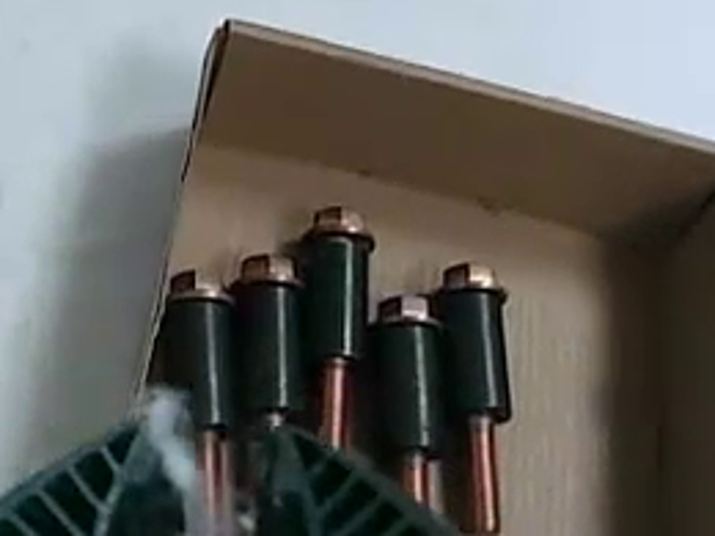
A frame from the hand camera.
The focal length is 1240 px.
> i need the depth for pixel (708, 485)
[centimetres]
Looks like 33.5 cm.
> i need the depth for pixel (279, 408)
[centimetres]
Looks like 32.3 cm.
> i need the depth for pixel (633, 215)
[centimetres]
Looks like 37.8 cm.
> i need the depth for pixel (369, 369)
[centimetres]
Looks like 34.1 cm.
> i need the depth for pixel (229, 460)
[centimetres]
Looks like 32.1 cm.
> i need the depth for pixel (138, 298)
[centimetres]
Looks like 34.1 cm.
